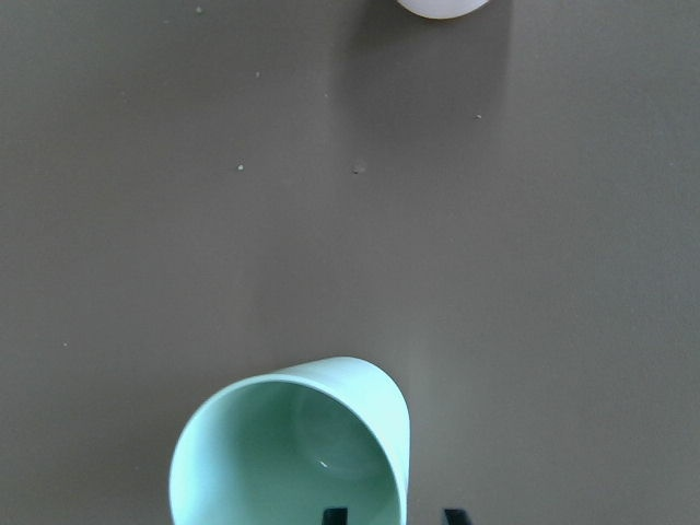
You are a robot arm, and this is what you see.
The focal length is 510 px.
**Camera distance of the point at (68,283)? Roughly is fine. Write numbers in words.**
Twenty-seven centimetres.

**In terms of distance from the camera, does the point at (641,263) exceed the point at (301,267)?**
No.

**For the point at (571,34) and the point at (78,187), whose distance to the camera is larger?**
The point at (78,187).

**Does the point at (588,140) or the point at (222,241) sit farther from the camera?**
The point at (222,241).

**Distance between the point at (571,34) and the point at (588,140) please
Roughly is fine. Write numbers in words.**
Four centimetres.

